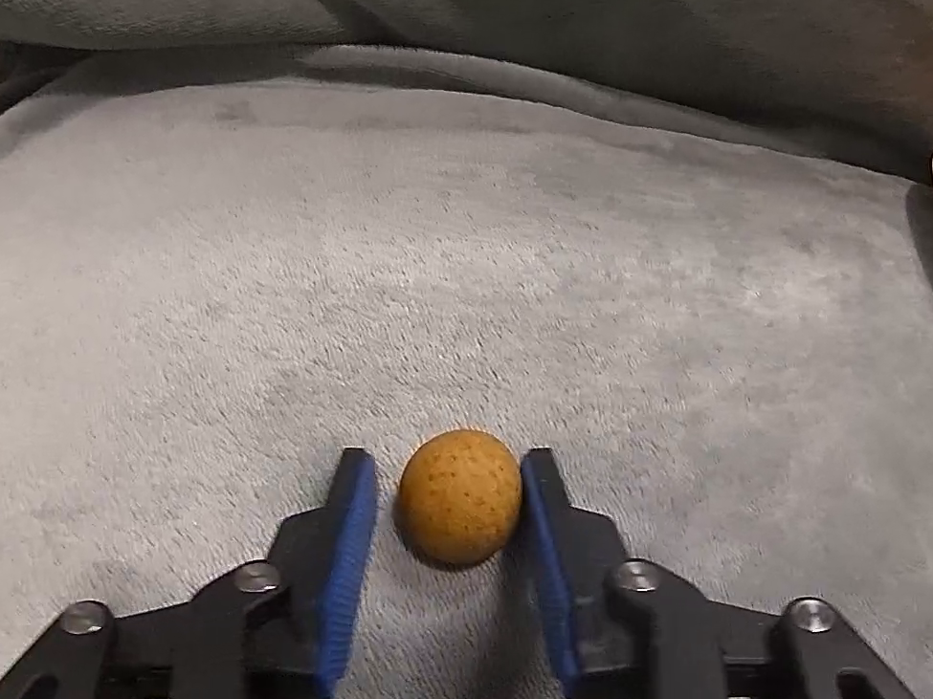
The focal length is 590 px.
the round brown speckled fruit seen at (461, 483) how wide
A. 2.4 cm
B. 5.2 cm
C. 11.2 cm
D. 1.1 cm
A
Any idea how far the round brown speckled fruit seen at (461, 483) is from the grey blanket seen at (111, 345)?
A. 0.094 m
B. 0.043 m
A
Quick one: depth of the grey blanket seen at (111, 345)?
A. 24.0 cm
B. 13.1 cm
B
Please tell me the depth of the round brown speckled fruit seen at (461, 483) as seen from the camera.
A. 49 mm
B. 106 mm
B
